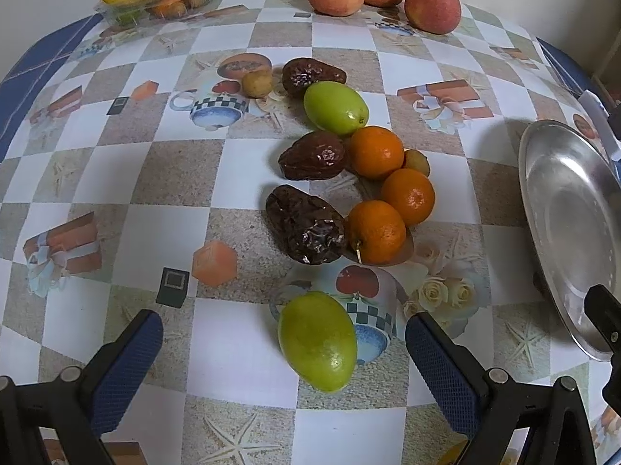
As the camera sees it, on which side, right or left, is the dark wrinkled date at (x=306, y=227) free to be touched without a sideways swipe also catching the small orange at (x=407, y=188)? Left.
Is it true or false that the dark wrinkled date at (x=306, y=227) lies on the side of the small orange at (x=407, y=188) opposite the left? False.
